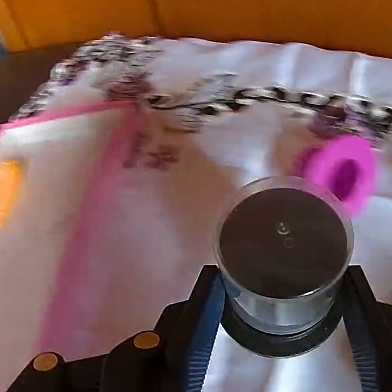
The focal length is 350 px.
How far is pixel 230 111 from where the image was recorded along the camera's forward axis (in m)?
0.30

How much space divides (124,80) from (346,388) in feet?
1.22

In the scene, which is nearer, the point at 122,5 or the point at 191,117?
the point at 191,117

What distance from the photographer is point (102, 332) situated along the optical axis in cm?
20.8

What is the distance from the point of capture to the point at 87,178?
29.6 cm

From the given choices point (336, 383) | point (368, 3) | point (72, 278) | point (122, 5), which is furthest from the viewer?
point (122, 5)

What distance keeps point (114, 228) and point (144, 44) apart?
29.5 centimetres

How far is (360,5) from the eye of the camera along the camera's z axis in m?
0.32

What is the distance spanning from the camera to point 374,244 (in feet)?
0.64

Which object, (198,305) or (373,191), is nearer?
(198,305)

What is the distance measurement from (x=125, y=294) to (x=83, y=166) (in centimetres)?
13.5

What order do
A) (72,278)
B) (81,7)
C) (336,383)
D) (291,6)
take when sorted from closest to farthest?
(336,383), (72,278), (291,6), (81,7)

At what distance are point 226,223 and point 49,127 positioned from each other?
0.30 metres

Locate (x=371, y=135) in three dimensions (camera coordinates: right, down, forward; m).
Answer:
(0.137, -0.048, 0.245)

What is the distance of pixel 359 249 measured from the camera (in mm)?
196

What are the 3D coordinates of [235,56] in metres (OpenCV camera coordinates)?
(0.039, -0.152, 0.358)

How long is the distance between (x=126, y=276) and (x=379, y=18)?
365mm

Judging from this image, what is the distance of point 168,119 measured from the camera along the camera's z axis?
316mm

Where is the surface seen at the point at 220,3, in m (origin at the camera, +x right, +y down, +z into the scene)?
(0.020, -0.248, 0.404)

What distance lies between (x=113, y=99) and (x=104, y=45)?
172mm

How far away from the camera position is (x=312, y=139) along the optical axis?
25.8 centimetres

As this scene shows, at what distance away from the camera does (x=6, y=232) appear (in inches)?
11.36

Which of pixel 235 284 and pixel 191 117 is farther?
pixel 191 117
